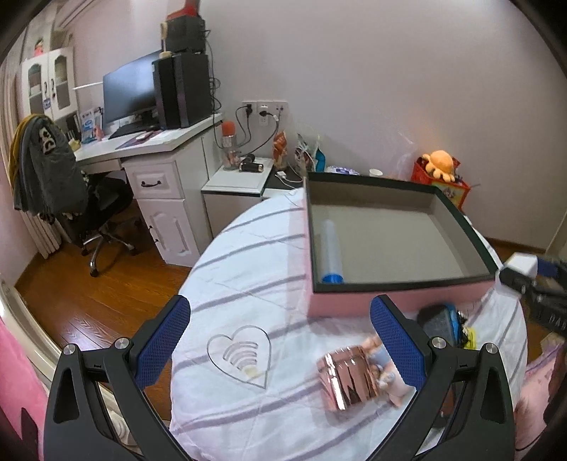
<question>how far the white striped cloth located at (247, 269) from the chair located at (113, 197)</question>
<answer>1252 mm</answer>
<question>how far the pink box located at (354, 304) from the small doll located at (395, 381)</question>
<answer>92 mm</answer>
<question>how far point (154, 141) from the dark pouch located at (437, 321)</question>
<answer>992 mm</answer>
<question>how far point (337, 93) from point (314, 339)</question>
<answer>1133 mm</answer>
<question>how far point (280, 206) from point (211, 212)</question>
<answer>777 mm</answer>
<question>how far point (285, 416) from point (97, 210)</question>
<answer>1345 mm</answer>
